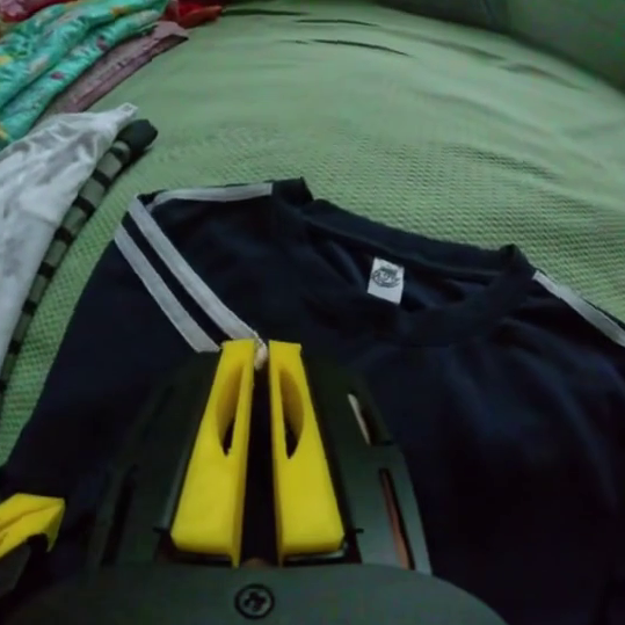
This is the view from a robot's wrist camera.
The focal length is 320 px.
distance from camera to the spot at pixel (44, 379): 0.186 m
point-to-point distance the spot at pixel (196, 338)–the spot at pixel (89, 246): 0.151 m
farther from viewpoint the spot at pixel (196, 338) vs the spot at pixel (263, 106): The spot at pixel (263, 106)
